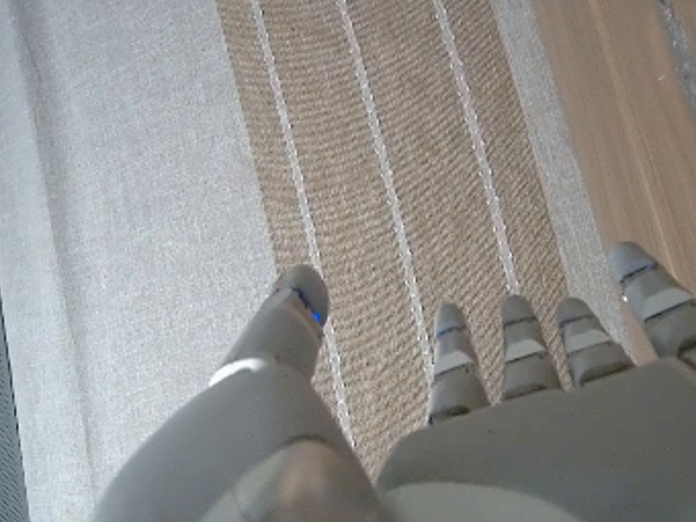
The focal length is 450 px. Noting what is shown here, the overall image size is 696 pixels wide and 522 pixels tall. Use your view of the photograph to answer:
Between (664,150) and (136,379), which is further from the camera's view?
(136,379)

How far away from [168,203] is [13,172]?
0.280 meters

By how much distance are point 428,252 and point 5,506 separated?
1339 mm

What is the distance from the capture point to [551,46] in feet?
1.459

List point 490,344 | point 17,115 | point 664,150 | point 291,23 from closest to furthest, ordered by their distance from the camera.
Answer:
point 664,150 → point 490,344 → point 291,23 → point 17,115

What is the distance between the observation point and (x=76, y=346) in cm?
64.4

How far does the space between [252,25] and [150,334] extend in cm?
38.2

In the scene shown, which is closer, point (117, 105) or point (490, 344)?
point (490, 344)

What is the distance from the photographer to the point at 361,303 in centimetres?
51.0

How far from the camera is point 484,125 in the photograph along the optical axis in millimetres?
486

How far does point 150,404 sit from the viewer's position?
593 mm

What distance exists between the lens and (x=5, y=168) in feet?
2.378

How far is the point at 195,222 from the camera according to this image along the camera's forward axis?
0.598 meters

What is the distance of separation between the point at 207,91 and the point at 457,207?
0.352 m

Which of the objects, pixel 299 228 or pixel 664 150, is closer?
pixel 664 150

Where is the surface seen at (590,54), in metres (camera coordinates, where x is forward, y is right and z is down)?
(0.353, 0.193, -0.149)

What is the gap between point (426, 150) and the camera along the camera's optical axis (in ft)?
1.654

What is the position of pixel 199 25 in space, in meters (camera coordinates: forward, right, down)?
(0.628, -0.187, -0.277)

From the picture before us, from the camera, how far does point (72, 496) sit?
2.031ft

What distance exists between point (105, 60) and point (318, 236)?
0.399 metres

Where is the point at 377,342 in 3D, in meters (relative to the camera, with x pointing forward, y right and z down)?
(0.498, 0.035, 0.085)

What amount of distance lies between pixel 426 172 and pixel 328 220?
0.403 feet

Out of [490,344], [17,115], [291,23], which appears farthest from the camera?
[17,115]
